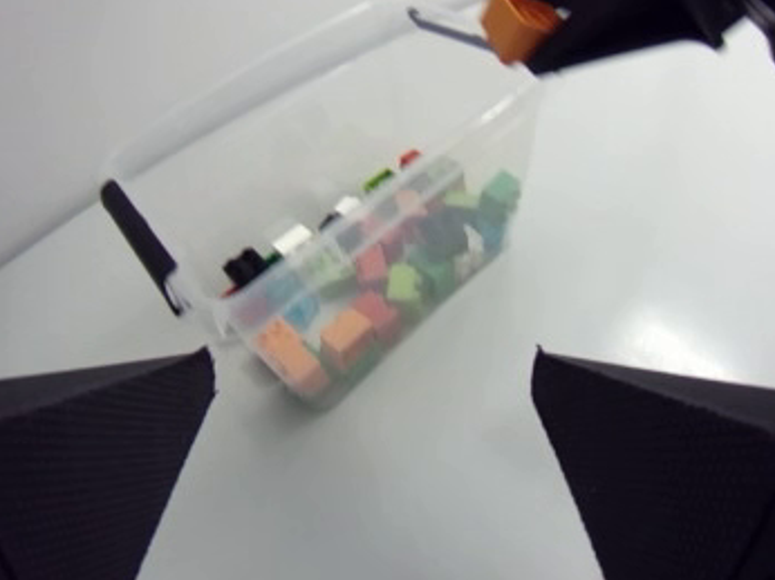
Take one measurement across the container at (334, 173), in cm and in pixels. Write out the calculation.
Real span ≈ 22.9 cm
Edges: (249, 68), (443, 301)
Apparent span = √((443 - 249)² + (301 - 68)²) = 303 px
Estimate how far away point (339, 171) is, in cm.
46.2
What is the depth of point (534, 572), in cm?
25.4
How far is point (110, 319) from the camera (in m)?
0.449
